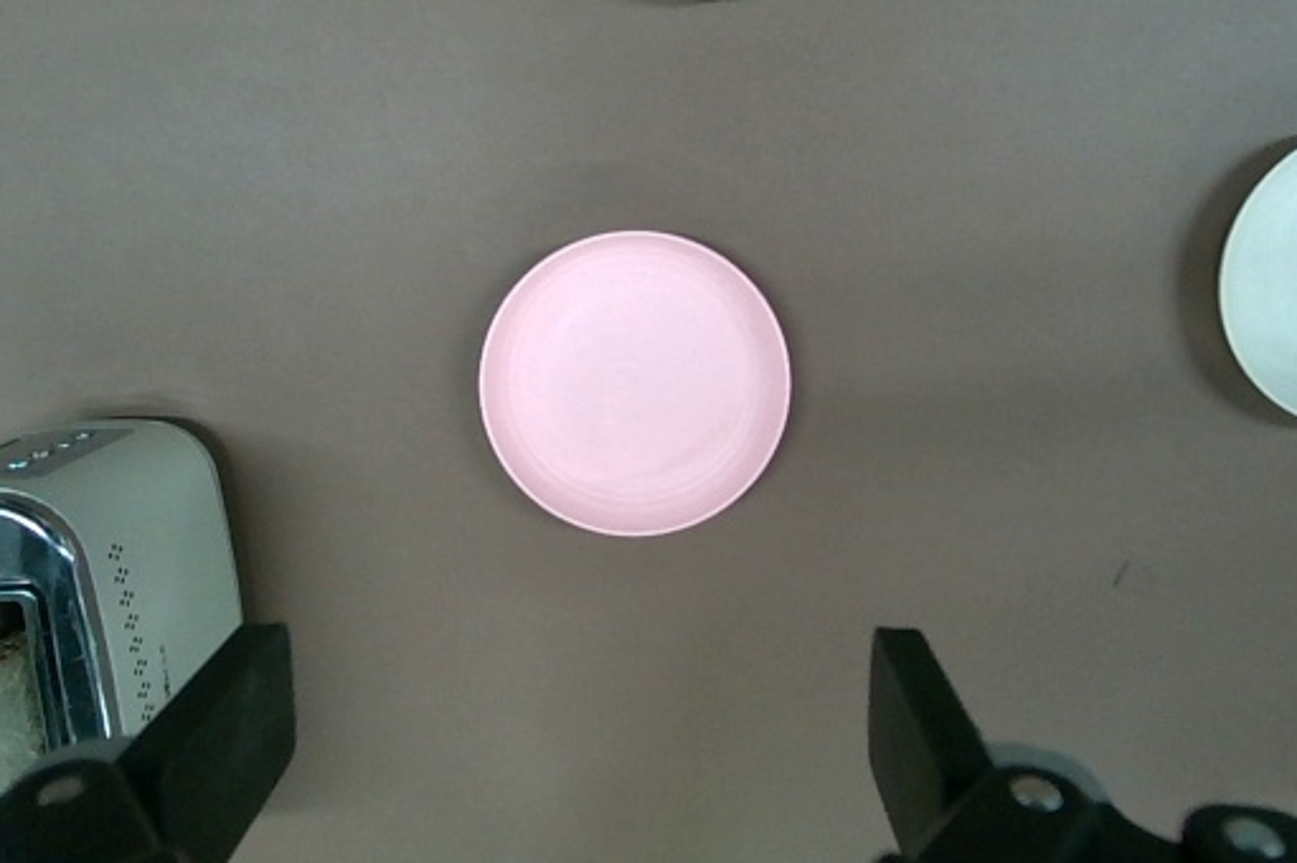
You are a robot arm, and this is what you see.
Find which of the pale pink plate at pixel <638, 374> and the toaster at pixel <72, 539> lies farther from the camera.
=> pale pink plate
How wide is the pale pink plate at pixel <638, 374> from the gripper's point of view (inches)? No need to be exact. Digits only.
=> 8
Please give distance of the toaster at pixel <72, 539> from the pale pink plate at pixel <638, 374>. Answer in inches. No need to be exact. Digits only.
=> 13
